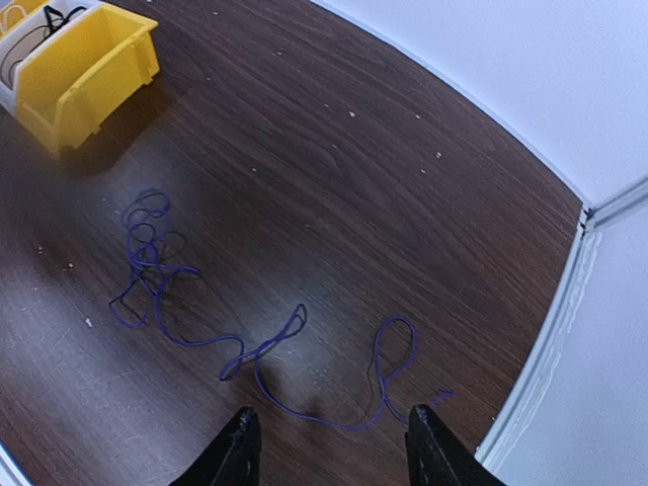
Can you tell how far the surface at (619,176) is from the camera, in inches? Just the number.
14.5

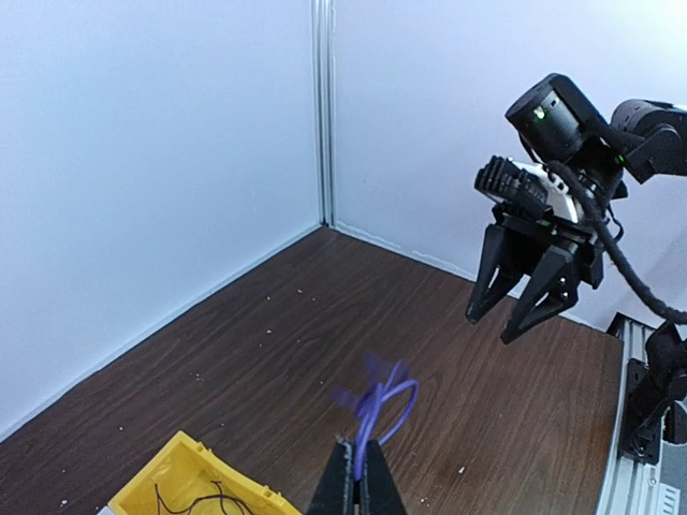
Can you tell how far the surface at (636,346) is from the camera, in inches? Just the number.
19.9

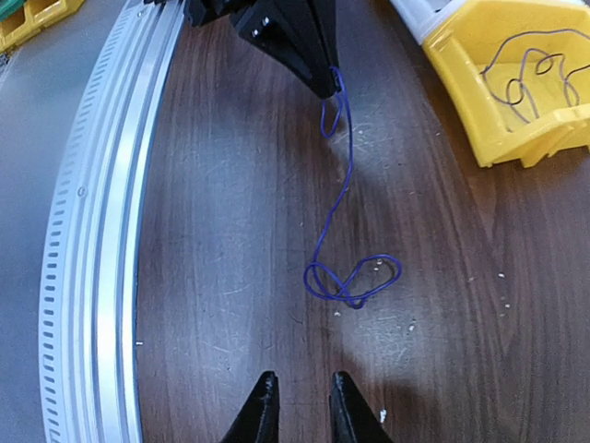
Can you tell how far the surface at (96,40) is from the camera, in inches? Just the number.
13.4

